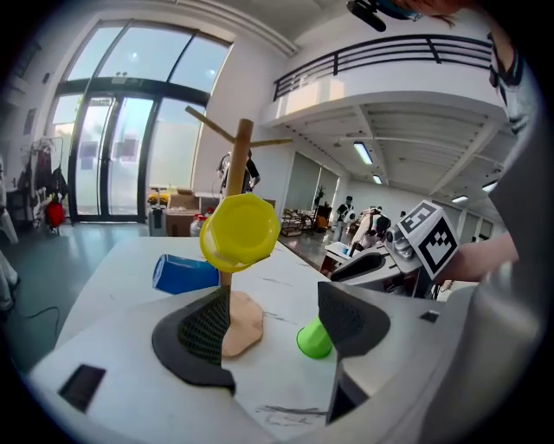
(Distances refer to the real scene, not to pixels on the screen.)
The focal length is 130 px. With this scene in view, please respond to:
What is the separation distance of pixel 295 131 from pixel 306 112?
1501 millimetres

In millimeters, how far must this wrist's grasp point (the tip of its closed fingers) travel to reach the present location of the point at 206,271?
119

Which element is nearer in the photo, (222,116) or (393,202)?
(222,116)

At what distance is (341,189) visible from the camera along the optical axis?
471.1 centimetres

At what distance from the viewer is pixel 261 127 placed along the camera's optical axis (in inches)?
101.93

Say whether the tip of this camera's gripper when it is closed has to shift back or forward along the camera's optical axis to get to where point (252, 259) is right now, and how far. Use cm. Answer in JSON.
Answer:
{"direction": "back", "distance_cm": 2.8}

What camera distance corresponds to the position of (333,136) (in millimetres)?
2766

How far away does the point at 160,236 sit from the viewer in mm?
1402

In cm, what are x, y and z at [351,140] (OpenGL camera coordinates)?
(188.1, 191.1, -261.1)

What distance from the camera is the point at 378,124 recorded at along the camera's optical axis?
5.456 feet

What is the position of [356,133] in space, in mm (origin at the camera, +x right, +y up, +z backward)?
(1768, 1851, -2248)

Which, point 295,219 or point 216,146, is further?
point 295,219

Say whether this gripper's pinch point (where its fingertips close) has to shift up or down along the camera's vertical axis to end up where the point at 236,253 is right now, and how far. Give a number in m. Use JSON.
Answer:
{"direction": "up", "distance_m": 0.032}

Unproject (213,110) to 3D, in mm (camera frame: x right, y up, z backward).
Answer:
(-1152, 2059, -1928)

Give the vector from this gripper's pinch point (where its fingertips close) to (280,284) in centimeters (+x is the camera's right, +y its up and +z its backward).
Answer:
(0.9, -14.0, -25.0)

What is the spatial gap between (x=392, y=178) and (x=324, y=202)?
9.202ft

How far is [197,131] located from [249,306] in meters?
3.020

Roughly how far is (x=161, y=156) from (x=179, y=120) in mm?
765

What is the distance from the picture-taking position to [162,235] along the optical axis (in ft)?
4.656

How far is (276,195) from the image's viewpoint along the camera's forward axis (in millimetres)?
3531

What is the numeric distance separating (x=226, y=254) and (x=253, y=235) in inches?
0.83

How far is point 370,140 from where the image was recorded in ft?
6.994

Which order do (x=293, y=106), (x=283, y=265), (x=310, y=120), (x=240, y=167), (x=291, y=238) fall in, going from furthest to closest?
1. (x=291, y=238)
2. (x=310, y=120)
3. (x=293, y=106)
4. (x=283, y=265)
5. (x=240, y=167)

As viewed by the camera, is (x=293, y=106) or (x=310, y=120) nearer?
(x=293, y=106)

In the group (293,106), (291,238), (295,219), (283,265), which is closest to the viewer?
(283,265)

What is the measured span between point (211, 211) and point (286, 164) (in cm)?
233.2

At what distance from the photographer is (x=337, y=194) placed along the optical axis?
15.409ft
